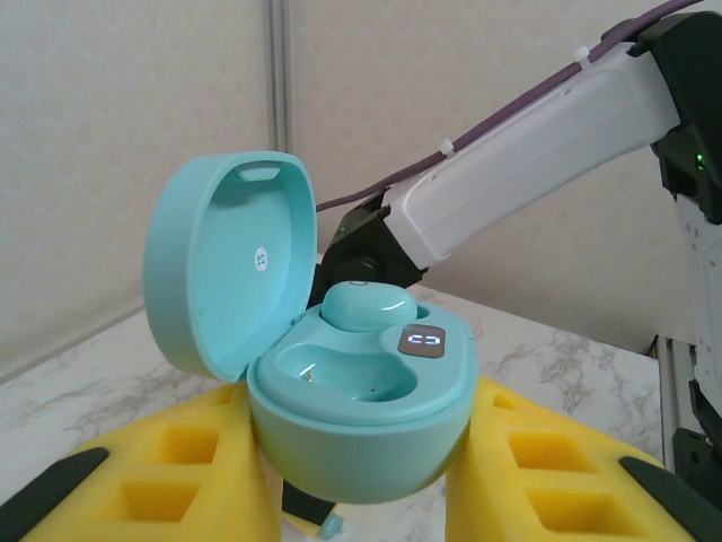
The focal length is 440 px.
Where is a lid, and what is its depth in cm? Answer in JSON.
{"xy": [229, 265], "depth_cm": 8.9}
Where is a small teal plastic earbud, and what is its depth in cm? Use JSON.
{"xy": [357, 307], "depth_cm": 9.5}
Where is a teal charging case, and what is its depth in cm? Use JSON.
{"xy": [362, 378], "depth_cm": 8.0}
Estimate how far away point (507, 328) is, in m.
0.70
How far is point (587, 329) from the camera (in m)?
0.75
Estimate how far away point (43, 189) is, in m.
0.54
